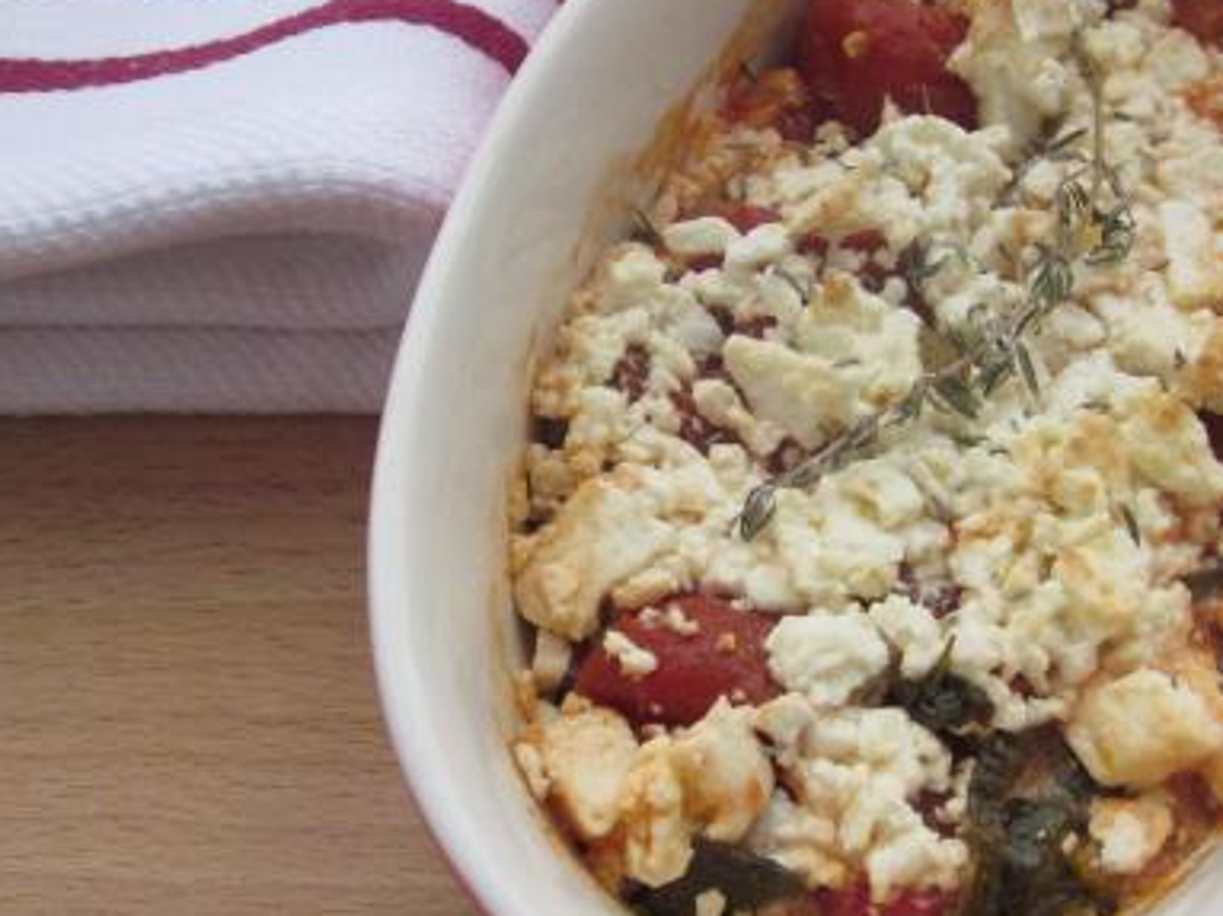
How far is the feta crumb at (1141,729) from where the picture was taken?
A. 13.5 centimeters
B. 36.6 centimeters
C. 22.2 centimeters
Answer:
B
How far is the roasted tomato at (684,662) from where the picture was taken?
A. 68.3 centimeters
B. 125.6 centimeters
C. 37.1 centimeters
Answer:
C
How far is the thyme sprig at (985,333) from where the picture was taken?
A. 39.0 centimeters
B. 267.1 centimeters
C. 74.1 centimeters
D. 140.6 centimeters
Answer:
A
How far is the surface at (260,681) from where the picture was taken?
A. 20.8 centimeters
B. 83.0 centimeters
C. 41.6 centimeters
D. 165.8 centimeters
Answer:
C
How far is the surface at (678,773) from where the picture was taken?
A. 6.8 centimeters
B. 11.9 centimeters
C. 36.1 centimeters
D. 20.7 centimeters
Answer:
C
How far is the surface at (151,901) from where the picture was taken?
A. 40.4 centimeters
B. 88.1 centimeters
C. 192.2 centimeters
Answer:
A
